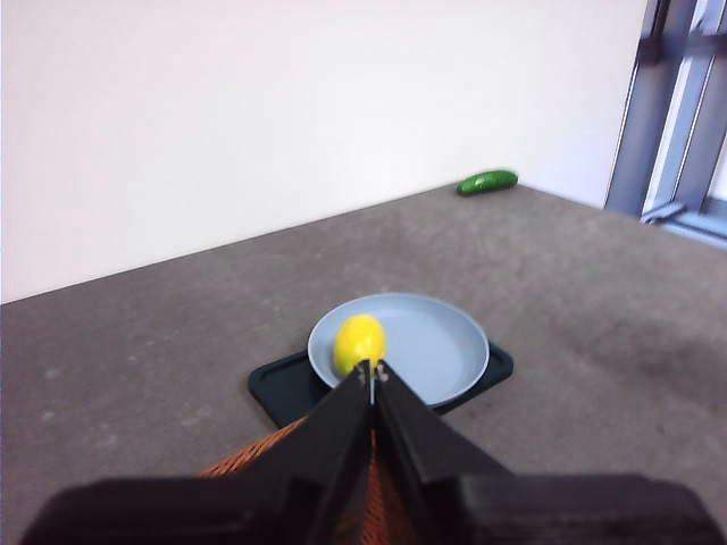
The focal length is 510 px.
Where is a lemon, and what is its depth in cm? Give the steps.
Location: (359, 341)
Endpoints: (333, 345), (384, 345)
Size in pixels = 384 - 333 = 51 px
True size ~ 5.4 cm
Depth = focal length * true size / size in pixels = 510 * 5.4 / 51 = 54.0 cm
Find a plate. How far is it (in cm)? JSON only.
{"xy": [437, 346], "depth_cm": 61.4}
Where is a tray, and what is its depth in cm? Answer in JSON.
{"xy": [286, 386], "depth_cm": 54.7}
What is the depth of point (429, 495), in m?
0.069
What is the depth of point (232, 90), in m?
0.745
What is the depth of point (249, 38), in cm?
72.9
